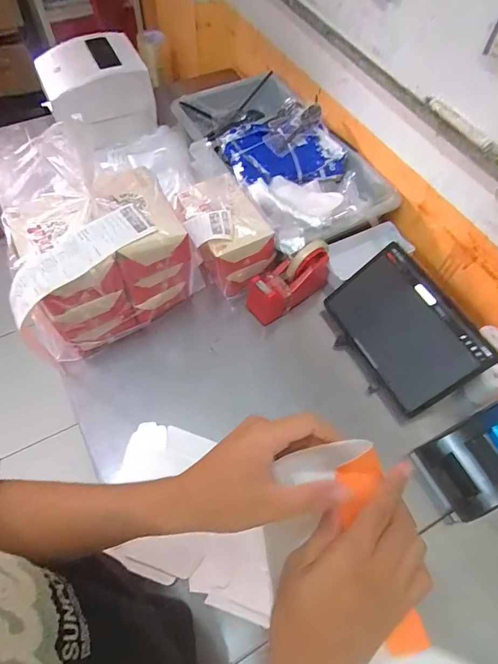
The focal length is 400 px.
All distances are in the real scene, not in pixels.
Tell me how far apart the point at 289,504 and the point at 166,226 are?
427 millimetres

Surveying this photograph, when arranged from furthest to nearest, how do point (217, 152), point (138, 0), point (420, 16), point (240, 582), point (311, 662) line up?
point (138, 0) → point (217, 152) → point (420, 16) → point (240, 582) → point (311, 662)

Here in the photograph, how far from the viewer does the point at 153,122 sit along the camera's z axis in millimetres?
928

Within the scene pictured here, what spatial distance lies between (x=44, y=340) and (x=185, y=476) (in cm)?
43.1

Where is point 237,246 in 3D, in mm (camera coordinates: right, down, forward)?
(-18, -141, 663)

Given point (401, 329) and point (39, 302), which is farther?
point (401, 329)

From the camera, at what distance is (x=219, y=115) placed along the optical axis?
0.940m

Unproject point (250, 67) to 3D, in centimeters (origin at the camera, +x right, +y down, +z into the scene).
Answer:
(0.4, -72.1, 109.6)

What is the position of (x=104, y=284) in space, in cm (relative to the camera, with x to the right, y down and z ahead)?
(-20.8, -6.8, 57.7)

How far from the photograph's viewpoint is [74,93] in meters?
0.819

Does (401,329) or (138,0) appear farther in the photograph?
(138,0)

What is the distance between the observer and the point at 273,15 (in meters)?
0.906

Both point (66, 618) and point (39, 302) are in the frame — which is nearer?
point (66, 618)

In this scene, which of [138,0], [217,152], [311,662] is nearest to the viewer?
[311,662]

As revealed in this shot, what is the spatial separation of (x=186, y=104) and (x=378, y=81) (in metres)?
0.437

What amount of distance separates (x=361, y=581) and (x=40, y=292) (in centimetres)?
48.7

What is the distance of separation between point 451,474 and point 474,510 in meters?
0.050

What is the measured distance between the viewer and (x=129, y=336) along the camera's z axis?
714mm

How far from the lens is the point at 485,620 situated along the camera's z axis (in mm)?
598

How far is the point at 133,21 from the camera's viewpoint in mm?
1465

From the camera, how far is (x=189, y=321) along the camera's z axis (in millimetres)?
744

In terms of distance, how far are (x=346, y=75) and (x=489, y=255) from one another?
1.346ft

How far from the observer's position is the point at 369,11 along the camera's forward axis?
655mm
